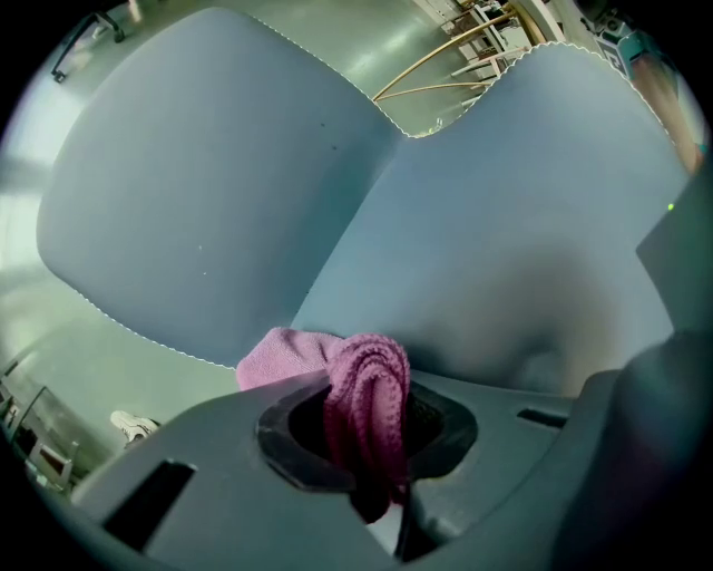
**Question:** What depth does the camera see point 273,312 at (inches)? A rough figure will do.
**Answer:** ~7 inches

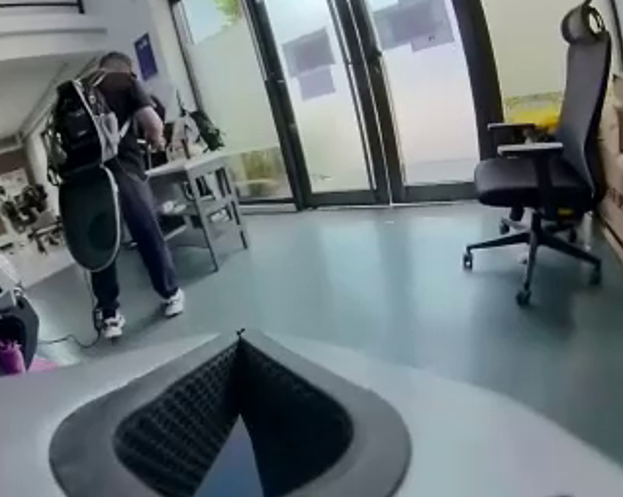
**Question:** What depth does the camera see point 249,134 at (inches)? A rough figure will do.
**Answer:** ~108 inches

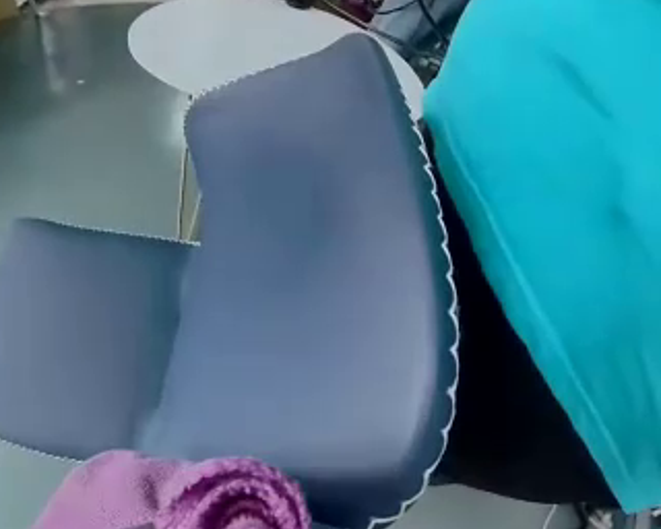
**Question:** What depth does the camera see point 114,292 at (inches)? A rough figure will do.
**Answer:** ~16 inches

